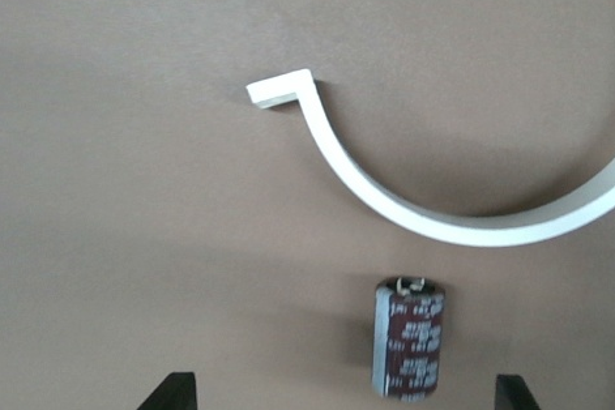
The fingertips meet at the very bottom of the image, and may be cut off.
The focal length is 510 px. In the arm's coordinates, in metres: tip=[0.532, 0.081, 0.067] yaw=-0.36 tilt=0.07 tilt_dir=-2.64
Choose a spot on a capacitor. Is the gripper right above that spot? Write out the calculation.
Capacitor: pixel (409, 302)
Where the gripper would land: (363, 320)
Offset right in the image ≈ 0.021 m
Offset up in the image ≈ 0.018 m
Image right, in the arm's axes = (cos(yaw), sin(yaw)) = (cos(-0.36), sin(-0.36)) = (0.936, -0.352)
Image up, in the arm's axes = (-sin(yaw), cos(yaw)) = (0.352, 0.936)
Move = offset right × image right + offset up × image up = 0.021 × (0.936, -0.352) + 0.018 × (0.352, 0.936) = (0.026, 0.009) m
Goal = tip + move = (0.532, 0.081) + (0.026, 0.009) = (0.558, 0.090) m
Distance to move = √(0.026² + 0.009²) = 0.028 m
Lined up (within 0.02 m)? 0.028 ≥ 0.02, so no
